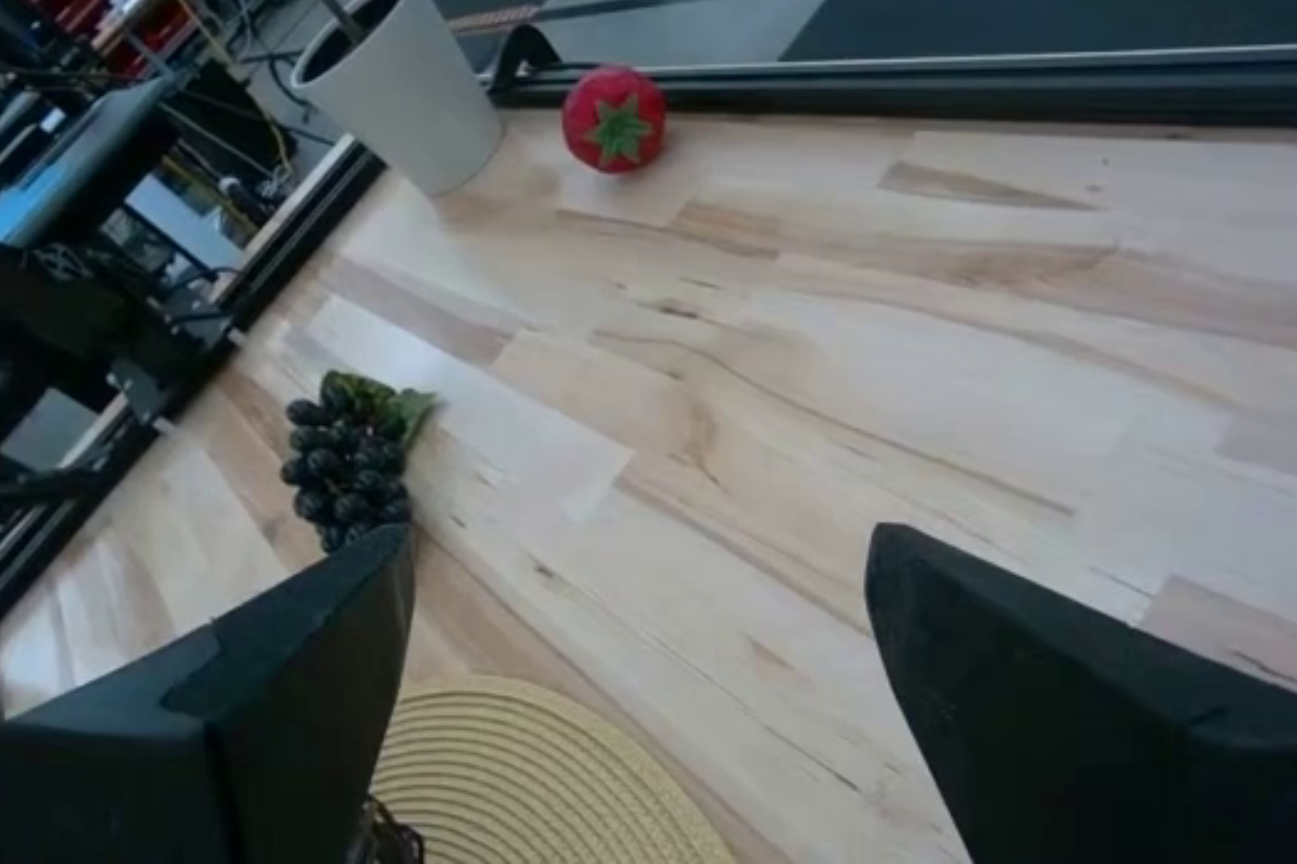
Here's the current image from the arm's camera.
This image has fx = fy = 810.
<question>Edge to edge, how wide is the red strawberry-like fruit (centimetres)? Roughly is fine. Number only.</question>
<answer>6</answer>
<question>In this picture, how far from the camera is the red strawberry-like fruit (centimetres)? Roughly is fine. Number only.</question>
<answer>50</answer>
